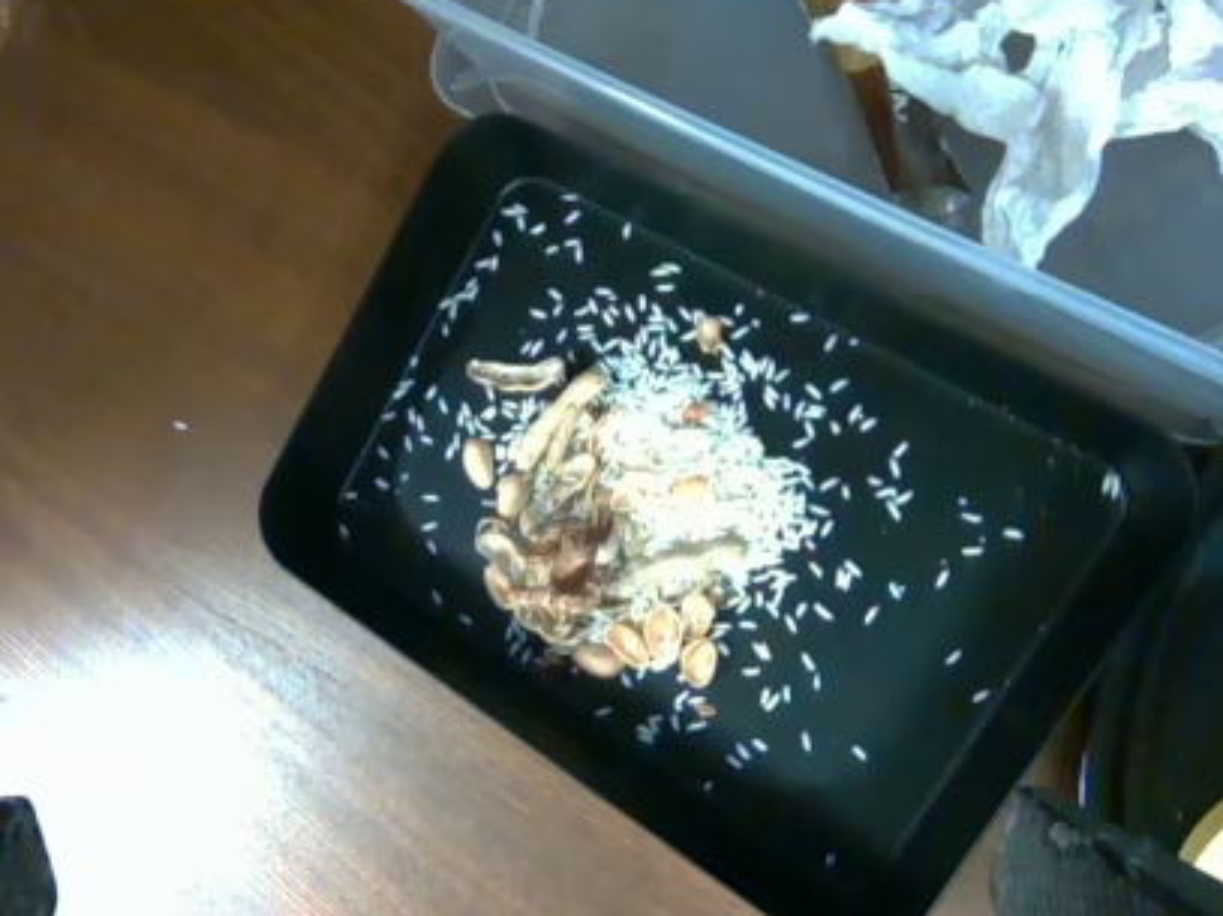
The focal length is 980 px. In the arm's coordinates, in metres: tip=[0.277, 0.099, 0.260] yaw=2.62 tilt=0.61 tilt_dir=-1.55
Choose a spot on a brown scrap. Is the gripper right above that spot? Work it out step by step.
Brown scrap: pixel (872, 97)
Spot straight below the gripper: (781, 637)
Offset right in the image: about 0.034 m
Offset up in the image: about 0.178 m
Image right, in the arm's axes = (cos(yaw), sin(yaw)) = (cos(2.62), sin(2.62)) = (-0.867, 0.498)
Image up, in the arm's axes = (-sin(yaw), cos(yaw)) = (-0.498, -0.867)
Move = offset right * image right + offset up * image up = 0.034 * (-0.867, 0.498) + 0.178 * (-0.498, -0.867) = (-0.118, -0.137) m
Goal = tip + move = (0.277, 0.099) + (-0.118, -0.137) = (0.159, -0.038) m
Length of the move = sqrt((-0.118)^2 + (-0.137)^2) = 0.181 m
Lined up (within 0.02 m)? 0.181 >= 0.02, so no
